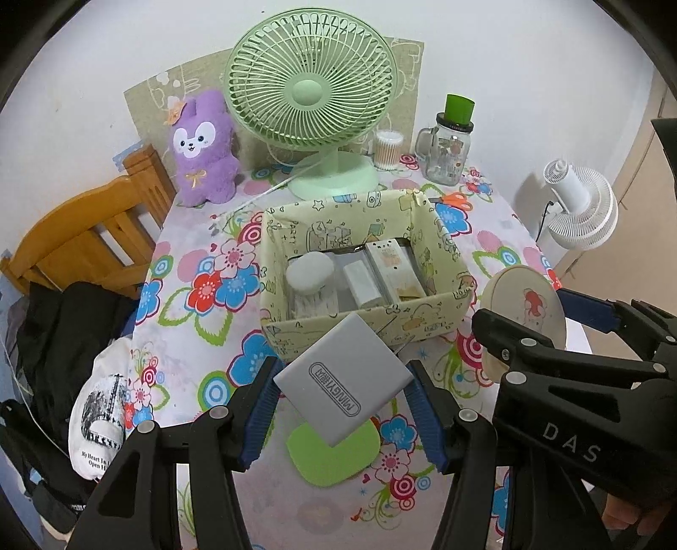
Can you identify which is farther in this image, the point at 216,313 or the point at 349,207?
the point at 216,313

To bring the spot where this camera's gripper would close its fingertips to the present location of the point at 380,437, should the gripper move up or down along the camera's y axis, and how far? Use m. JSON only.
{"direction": "down", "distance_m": 0.113}

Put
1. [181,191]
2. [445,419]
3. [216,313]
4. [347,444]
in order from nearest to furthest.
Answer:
[445,419], [347,444], [216,313], [181,191]

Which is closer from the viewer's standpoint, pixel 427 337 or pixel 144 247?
pixel 427 337

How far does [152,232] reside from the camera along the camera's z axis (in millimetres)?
547

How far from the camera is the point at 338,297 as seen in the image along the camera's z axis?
0.291 metres

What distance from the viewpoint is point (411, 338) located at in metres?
0.273

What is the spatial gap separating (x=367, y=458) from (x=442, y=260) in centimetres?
22.1

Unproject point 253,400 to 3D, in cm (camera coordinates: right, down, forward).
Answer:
(-3.1, 3.7, 8.3)

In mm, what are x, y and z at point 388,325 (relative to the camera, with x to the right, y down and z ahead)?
(42, 27, 229)

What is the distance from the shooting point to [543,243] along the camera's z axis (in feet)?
3.031

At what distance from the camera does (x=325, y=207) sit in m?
0.285

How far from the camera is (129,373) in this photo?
0.264 metres

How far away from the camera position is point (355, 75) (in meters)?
0.209

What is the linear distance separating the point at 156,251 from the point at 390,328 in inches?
16.70

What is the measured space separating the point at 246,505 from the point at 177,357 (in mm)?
201

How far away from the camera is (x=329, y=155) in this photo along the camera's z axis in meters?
0.403

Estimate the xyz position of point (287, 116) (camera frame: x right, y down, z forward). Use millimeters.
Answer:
(-65, -217, 256)

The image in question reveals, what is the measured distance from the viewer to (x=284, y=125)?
269 mm

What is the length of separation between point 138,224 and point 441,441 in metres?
0.736

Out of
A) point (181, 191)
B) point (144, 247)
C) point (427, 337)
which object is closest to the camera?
point (427, 337)

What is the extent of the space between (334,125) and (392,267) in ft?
0.644

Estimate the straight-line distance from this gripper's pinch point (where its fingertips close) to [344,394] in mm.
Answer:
35

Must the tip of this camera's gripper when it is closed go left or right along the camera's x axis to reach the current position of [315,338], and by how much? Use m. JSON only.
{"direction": "left", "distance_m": 0.022}

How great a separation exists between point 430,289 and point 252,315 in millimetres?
221

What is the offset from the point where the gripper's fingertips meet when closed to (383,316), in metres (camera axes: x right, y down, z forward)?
(0.035, -0.017, 0.081)

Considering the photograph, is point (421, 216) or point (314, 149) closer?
point (421, 216)
